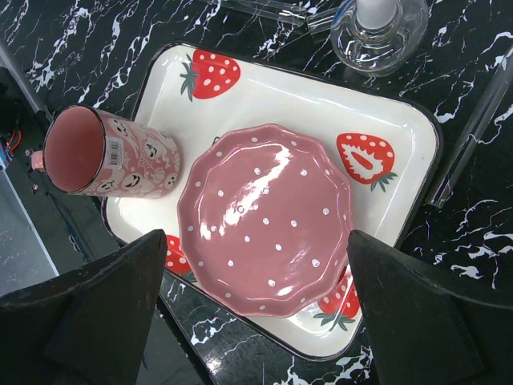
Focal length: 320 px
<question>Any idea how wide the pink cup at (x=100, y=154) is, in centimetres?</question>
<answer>7.9 centimetres</answer>
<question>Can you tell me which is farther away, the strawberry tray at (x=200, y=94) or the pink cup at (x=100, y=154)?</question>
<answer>the strawberry tray</answer>
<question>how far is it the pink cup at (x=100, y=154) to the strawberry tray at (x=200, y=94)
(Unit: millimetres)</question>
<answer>152 millimetres</answer>
